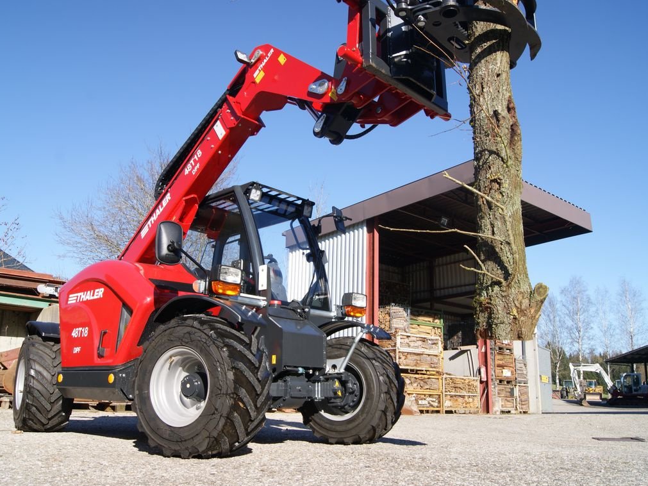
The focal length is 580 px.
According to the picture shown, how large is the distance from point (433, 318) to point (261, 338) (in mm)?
22483

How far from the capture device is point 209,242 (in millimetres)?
6085

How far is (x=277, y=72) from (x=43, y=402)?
441 cm

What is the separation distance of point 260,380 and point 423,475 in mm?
1313

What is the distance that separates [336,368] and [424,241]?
64.2 feet

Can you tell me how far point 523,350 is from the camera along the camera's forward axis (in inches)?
584

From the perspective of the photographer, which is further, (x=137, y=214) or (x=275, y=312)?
(x=137, y=214)

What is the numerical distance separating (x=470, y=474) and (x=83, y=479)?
96.2 inches

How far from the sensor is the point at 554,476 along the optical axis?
12.8ft

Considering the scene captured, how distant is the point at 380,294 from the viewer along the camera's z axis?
2632 centimetres

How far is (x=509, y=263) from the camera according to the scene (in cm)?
1203

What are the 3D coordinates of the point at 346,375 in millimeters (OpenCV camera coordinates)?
(218, 1293, 5631)

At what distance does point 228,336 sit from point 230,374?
35 cm

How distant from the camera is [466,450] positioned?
17.9 feet

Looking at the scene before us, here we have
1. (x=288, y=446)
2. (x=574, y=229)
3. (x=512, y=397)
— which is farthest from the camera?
(x=574, y=229)

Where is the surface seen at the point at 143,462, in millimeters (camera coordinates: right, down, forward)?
(-1287, 1563, 4059)

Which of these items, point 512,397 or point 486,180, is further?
point 512,397

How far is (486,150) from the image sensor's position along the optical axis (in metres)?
12.4

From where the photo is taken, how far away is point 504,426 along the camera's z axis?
9.91 m

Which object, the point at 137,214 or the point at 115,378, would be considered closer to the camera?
the point at 115,378

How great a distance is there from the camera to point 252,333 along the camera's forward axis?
182 inches

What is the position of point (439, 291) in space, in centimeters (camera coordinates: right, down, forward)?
(537, 226, 2700)

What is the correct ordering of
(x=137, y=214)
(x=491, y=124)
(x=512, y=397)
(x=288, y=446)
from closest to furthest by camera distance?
(x=288, y=446) → (x=491, y=124) → (x=512, y=397) → (x=137, y=214)
